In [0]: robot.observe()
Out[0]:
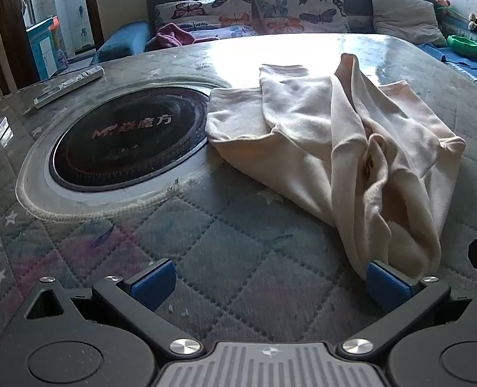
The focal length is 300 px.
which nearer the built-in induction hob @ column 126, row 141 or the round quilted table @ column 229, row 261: the round quilted table
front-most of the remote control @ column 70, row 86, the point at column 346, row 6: the remote control @ column 70, row 86
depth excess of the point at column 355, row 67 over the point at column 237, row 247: 73 millimetres
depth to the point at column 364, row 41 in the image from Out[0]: 571 millimetres
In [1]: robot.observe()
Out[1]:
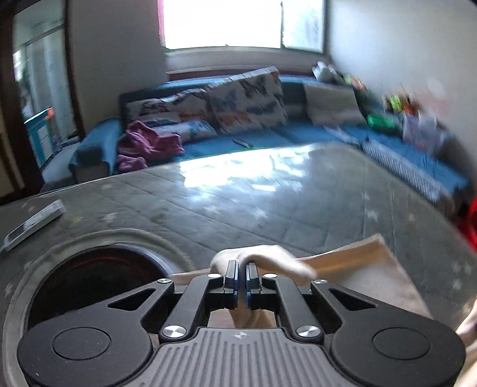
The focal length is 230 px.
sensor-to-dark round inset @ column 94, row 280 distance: 241 millimetres
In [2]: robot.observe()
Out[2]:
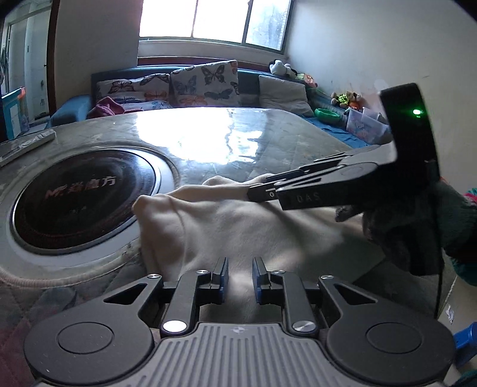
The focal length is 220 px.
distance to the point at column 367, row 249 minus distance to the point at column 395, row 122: 95 millimetres
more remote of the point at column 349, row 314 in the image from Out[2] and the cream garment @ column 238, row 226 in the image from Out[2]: the cream garment @ column 238, row 226 in the image from Out[2]
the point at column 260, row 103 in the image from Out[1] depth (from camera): 1733 millimetres
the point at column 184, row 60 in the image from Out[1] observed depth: 2108 millimetres
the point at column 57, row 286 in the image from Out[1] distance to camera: 223 millimetres
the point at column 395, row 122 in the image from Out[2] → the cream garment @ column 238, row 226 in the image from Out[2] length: 150 millimetres
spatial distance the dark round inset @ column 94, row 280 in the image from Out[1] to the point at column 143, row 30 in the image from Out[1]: 1892 millimetres
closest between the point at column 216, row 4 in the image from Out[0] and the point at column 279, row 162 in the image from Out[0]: the point at column 279, row 162 in the image from Out[0]
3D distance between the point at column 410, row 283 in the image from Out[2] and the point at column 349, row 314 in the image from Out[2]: 223 millimetres
